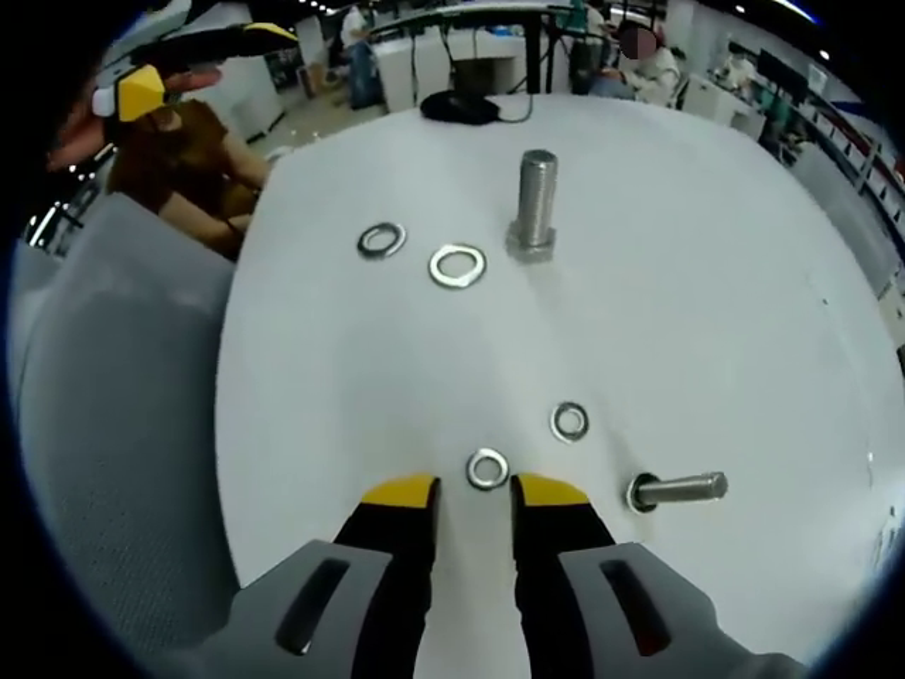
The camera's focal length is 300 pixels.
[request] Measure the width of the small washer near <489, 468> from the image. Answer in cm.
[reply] 2 centimetres
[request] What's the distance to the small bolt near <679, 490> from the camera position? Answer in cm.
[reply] 8 centimetres
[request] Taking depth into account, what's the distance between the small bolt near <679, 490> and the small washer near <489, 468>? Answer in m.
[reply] 0.08 metres
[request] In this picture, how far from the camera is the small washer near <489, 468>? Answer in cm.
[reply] 13 centimetres
